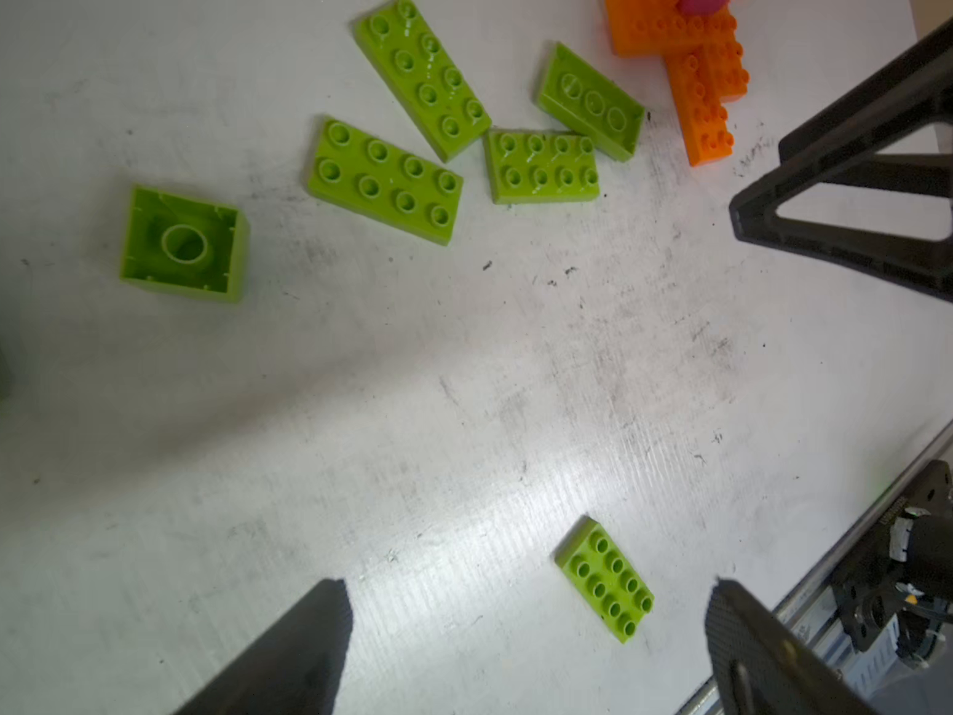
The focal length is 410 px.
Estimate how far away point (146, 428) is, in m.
0.156
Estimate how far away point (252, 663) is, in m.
0.068
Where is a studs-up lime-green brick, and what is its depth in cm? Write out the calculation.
Pixel: (398, 42)
Edges: (395, 96), (449, 58)
Span in the image = sqrt((449 - 395)^2 + (96 - 58)^2) = 66 px
Actual span ≈ 3.3 cm
Depth = focal length * actual span / span in the image = 410 * 3.3 / 66 = 20.5 cm
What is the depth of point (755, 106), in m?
0.307
